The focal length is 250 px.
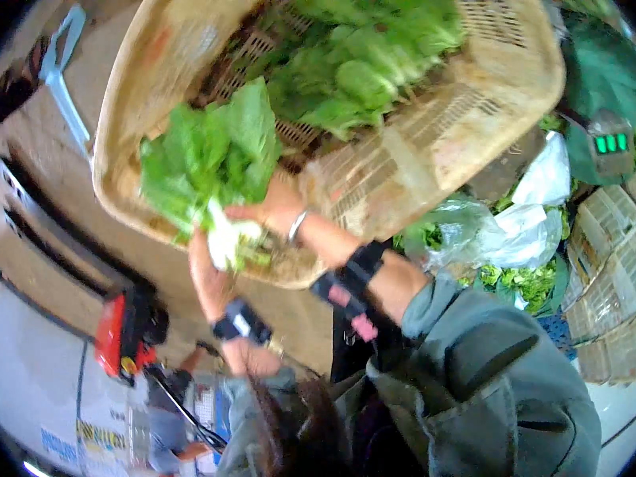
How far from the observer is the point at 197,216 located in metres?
0.266

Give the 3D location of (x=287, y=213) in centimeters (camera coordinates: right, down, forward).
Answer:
(-3.7, -3.0, 29.0)

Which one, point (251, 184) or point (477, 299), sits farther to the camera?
point (251, 184)

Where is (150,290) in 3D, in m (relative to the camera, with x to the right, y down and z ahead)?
(-0.888, 0.273, 1.045)

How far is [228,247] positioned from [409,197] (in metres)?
0.288

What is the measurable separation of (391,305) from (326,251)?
103mm

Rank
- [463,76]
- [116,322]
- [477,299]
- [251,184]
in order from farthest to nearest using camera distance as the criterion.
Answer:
[116,322] → [463,76] → [251,184] → [477,299]

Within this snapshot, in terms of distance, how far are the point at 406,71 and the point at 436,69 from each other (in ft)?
0.240

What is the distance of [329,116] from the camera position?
1.543 feet

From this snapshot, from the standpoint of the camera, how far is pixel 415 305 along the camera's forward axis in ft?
0.831

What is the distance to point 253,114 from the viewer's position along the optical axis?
28.5cm

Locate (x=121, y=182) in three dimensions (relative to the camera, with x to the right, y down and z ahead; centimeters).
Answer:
(-33.7, -9.5, 31.0)

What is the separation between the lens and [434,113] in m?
0.391

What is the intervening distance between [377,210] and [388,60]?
0.303 m

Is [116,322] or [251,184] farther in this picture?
[116,322]

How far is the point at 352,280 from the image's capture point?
0.281 meters

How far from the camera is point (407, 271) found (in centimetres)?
26.8

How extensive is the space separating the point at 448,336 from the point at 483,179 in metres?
0.676

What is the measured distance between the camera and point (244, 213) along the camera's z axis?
28.0 cm

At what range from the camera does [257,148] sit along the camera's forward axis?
0.296 meters

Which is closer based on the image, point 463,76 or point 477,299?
point 477,299

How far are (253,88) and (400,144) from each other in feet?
0.983

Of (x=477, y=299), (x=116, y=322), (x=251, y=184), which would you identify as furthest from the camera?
(x=116, y=322)
